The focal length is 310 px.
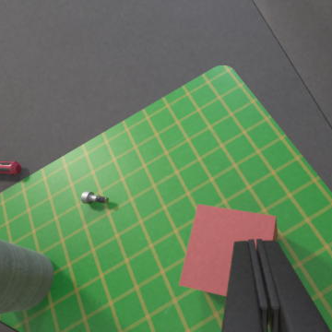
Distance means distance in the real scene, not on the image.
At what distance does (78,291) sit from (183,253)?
9.3 centimetres

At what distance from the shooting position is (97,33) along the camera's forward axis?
0.393 metres

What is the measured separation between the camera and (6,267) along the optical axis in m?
0.231

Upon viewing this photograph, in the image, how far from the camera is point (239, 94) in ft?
0.943

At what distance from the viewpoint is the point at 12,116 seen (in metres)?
0.380

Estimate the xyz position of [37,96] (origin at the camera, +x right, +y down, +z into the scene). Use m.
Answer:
(-0.145, -0.080, 0.381)

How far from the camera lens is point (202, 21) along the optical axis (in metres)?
0.343

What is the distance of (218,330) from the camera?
215mm

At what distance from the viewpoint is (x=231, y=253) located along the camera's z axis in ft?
0.601

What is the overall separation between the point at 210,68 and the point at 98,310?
0.793 ft

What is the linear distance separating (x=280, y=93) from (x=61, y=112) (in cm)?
23.4

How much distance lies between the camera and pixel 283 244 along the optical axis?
8.69 inches

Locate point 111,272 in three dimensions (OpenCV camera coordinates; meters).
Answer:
(-0.043, 0.087, 0.261)
